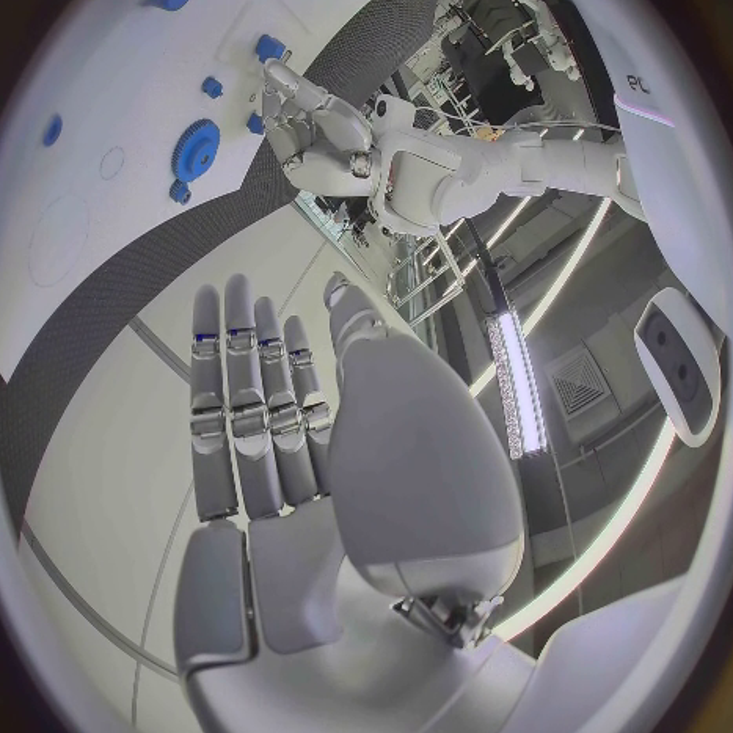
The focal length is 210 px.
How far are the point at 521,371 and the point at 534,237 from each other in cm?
361.8

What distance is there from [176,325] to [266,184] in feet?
3.283

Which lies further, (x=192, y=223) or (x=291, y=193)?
(x=291, y=193)

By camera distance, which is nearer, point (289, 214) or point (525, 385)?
point (525, 385)

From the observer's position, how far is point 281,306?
1.178m

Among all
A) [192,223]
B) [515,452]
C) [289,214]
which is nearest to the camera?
[192,223]

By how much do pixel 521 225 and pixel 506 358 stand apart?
3.854 metres

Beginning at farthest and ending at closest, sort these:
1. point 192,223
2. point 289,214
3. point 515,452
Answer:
1. point 289,214
2. point 515,452
3. point 192,223

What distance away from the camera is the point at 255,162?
271 millimetres

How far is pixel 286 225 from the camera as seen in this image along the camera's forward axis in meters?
1.210

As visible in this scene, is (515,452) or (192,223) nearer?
(192,223)

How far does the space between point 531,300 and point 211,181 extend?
10.292 ft

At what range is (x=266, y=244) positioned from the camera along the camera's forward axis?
3.763 feet

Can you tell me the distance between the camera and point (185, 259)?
0.277m

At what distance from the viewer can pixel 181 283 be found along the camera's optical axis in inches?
35.60

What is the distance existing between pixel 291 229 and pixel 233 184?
3.636 feet

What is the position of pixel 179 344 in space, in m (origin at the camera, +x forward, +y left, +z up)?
(0.900, 1.044, 0.102)

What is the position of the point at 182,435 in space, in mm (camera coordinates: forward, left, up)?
(858, 993, -301)

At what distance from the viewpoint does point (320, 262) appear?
1.325 metres

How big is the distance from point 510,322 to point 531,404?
0.212 meters

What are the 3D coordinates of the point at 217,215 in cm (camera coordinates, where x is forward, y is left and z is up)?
(28.7, 26.7, 22.1)

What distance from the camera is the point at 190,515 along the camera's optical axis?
78.8 centimetres

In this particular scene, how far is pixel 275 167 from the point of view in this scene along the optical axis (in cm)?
35.0
